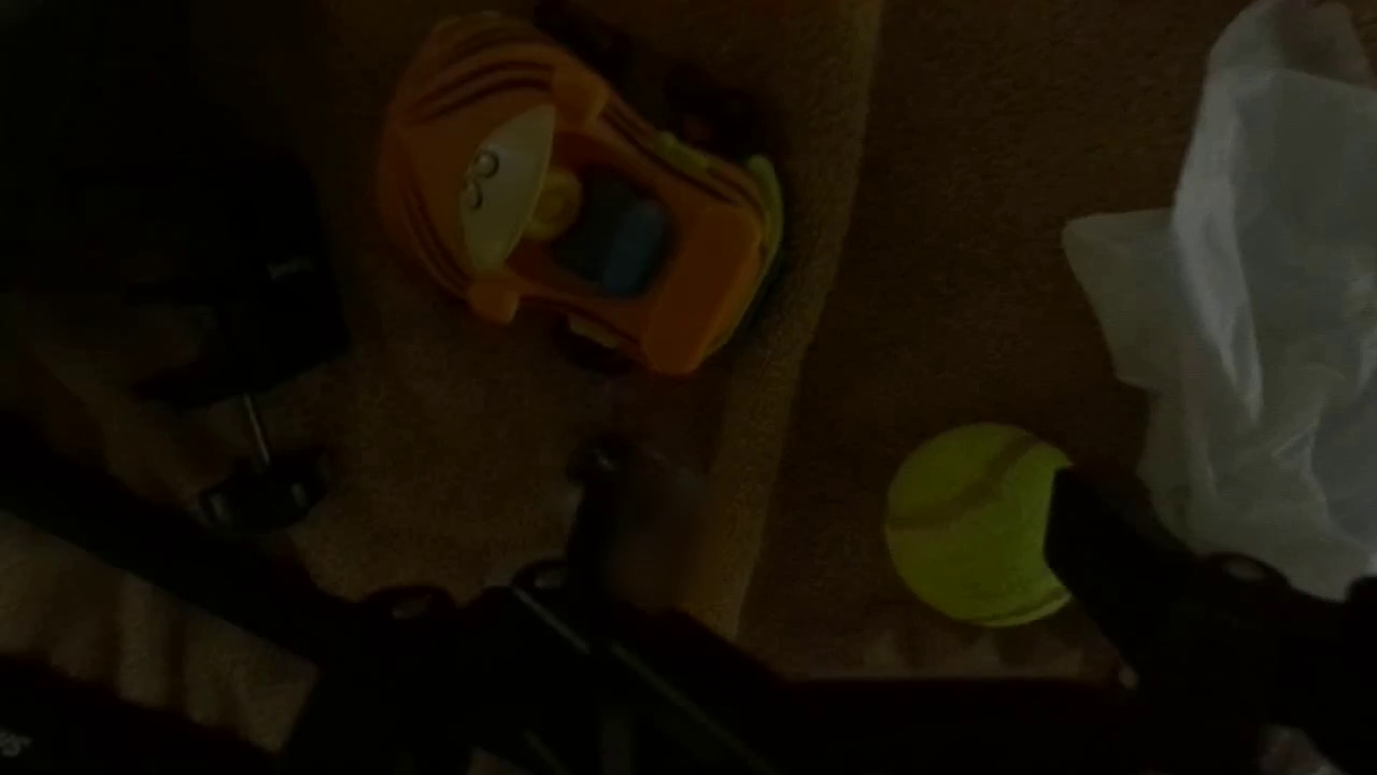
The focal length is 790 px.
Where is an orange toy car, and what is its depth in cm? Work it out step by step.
Location: (689, 281)
Opposite edges: (492, 321), (631, 107)
Apparent size = sqrt((631 - 492)**2 + (321 - 107)**2) = 255 px
Real size ~ 6.9 cm
Distance = focal length * real size / apparent size = 790 * 6.9 / 255 = 21.4 cm
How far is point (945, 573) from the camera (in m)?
0.231
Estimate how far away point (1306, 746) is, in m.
0.266
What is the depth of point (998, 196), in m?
0.242
